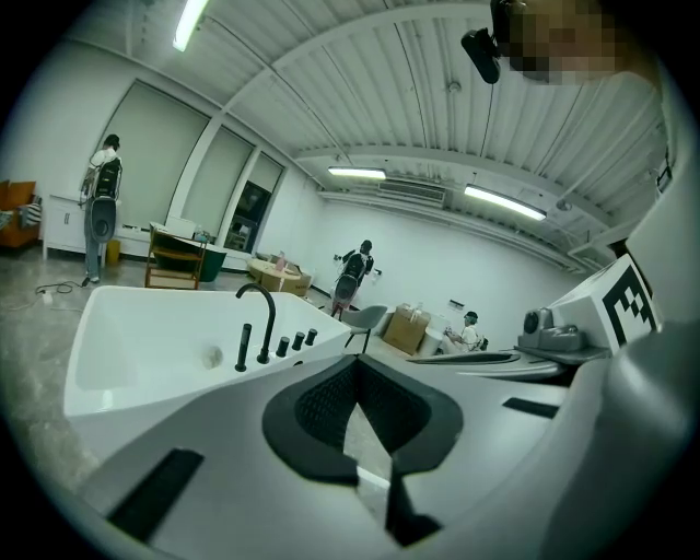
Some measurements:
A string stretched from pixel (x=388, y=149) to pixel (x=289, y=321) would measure 256 centimetres.
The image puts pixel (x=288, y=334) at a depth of 133 centimetres.
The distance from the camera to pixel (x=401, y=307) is 268 centimetres.
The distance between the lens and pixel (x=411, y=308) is 278 centimetres.
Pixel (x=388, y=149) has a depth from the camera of 200 centimetres.
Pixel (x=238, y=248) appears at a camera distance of 306 centimetres.
